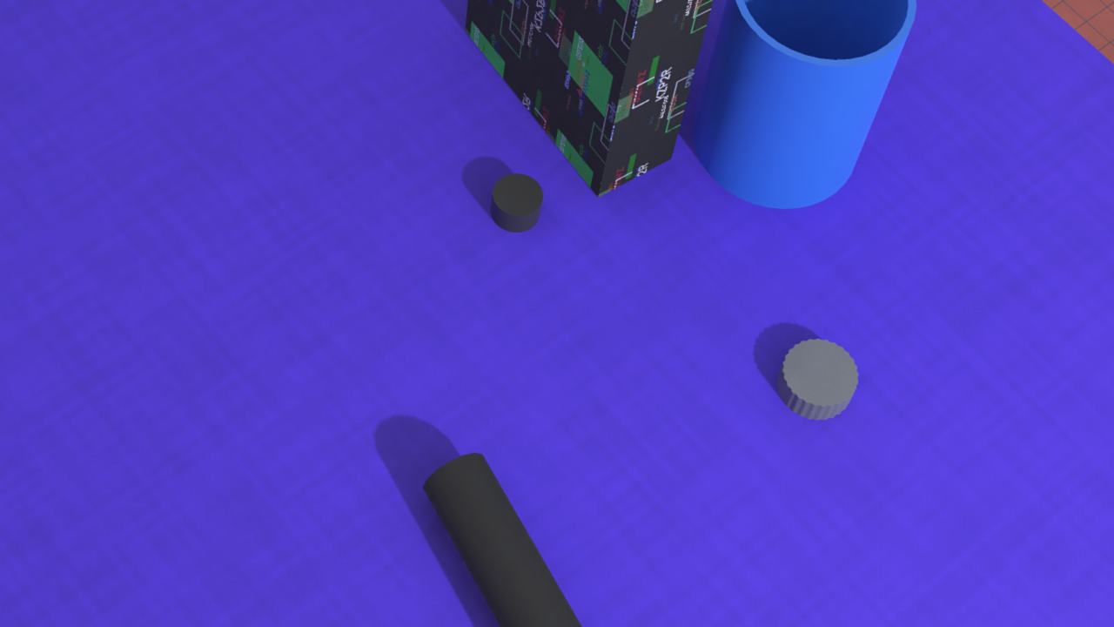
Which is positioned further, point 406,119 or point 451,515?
point 406,119

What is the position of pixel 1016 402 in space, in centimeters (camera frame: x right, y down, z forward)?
(17.7, 3.4, 75.3)

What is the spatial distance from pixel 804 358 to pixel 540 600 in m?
0.148

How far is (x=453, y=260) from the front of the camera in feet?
2.492

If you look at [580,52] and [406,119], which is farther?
[406,119]

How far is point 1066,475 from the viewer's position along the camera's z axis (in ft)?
2.425

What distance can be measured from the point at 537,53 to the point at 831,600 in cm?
23.9

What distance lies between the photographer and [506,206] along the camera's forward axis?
2.492ft

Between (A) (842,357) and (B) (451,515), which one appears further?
(A) (842,357)

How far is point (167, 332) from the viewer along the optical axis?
73.1 cm

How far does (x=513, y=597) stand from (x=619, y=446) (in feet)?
0.280

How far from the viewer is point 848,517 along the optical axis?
0.721 meters

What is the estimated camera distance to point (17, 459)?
0.700 metres

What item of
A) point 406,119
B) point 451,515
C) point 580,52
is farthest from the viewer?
point 406,119

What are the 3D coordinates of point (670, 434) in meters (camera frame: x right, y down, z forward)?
(0.043, 0.045, 0.731)

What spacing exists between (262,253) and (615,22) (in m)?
0.166

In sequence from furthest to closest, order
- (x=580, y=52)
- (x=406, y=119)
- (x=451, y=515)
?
1. (x=406, y=119)
2. (x=580, y=52)
3. (x=451, y=515)

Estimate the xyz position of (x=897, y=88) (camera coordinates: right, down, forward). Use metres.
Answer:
(0.144, -0.095, 0.824)

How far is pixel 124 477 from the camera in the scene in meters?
0.700

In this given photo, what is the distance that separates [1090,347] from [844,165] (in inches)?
4.74

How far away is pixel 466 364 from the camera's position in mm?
737

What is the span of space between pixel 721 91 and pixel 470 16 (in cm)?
11.7

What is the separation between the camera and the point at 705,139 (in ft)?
2.569
